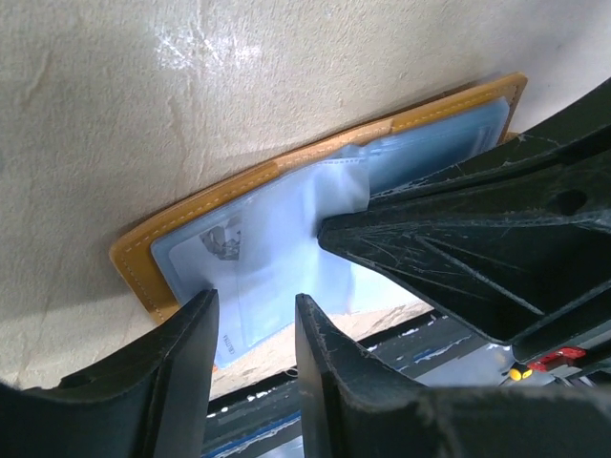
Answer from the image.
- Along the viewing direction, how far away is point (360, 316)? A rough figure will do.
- 0.26 m
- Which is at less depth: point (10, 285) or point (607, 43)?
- point (10, 285)
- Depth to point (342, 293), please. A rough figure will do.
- 0.20 m
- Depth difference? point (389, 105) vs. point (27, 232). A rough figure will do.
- 0.04 m
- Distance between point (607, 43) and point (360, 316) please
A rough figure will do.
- 0.19 m
